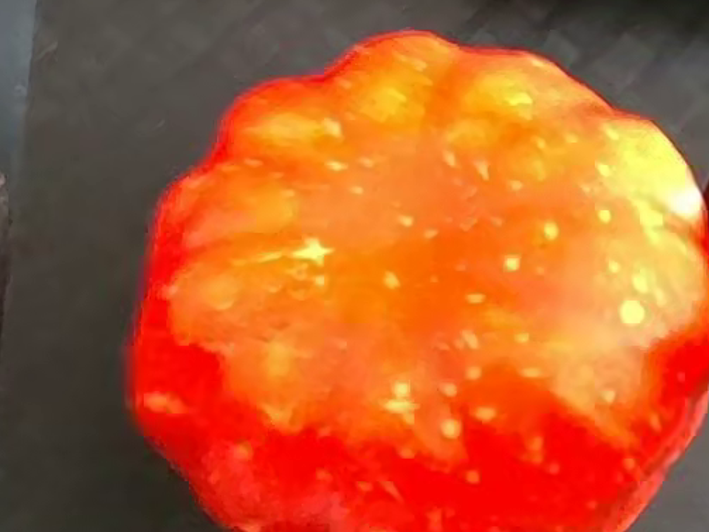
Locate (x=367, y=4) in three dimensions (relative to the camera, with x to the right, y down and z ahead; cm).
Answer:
(0.2, -5.2, 18.4)

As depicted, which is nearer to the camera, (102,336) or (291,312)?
(291,312)

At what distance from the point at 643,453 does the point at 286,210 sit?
46mm

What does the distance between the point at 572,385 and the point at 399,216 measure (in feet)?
0.085

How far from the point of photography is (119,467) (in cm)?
16.2

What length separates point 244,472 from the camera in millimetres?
102

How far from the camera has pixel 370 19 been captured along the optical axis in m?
0.183

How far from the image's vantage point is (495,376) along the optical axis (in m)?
0.094

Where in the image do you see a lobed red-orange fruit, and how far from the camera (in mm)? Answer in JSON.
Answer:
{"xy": [429, 313], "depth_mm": 97}

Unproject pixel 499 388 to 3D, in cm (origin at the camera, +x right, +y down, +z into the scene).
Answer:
(1.4, 1.2, 9.4)

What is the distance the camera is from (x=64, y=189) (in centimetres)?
17.4

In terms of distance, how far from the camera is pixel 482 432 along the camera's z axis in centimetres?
9.4

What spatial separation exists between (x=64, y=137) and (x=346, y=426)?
10.7 cm

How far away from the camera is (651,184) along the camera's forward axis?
4.19 inches

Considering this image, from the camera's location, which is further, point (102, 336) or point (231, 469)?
point (102, 336)

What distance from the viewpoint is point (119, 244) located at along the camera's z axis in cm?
17.2

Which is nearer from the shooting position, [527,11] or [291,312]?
[291,312]
